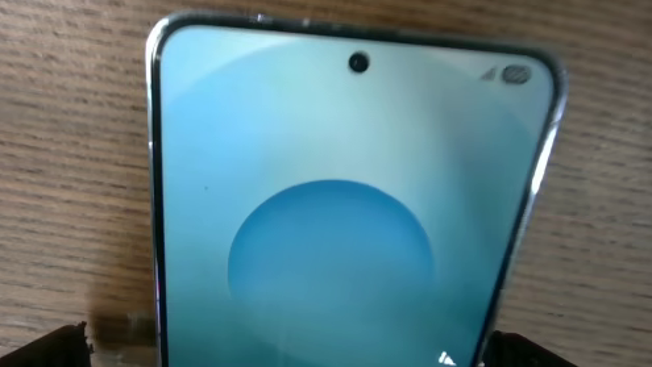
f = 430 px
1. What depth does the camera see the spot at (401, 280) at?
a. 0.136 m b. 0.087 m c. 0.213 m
b
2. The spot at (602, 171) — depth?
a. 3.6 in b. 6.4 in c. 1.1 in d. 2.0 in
a
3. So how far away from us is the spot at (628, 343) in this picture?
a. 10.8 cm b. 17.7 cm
a
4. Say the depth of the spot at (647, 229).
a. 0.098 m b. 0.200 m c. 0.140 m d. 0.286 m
a
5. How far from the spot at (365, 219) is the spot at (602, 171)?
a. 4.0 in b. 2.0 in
b
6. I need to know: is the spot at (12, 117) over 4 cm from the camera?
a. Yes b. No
a
